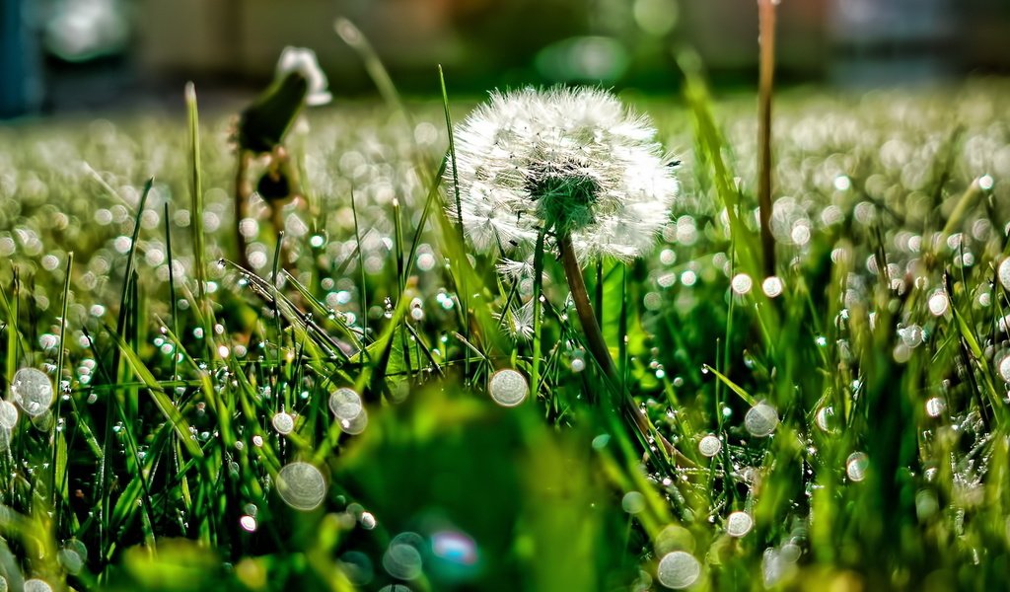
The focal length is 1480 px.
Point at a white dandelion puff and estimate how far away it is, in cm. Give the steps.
Pixel: (559, 173)
Endpoints: (451, 165), (677, 186)
Size in pixels = sqrt((677 - 451)**2 + (186 - 165)**2) = 227 px
Physical size ~ 4.4 cm
Distance = focal length * physical size / size in pixels = 1480 * 4.4 / 227 = 28.7 cm
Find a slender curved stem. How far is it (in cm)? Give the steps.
Pixel: (602, 347)
Endpoints: (557, 237), (681, 465)
Size in pixels = sqrt((681 - 557)**2 + (465 - 237)**2) = 260 px
Physical size ~ 5.0 cm
Distance = focal length * physical size / size in pixels = 1480 * 5.0 / 260 = 28.5 cm
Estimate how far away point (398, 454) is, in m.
0.210
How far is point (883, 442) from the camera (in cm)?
22.5
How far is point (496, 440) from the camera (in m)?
0.206
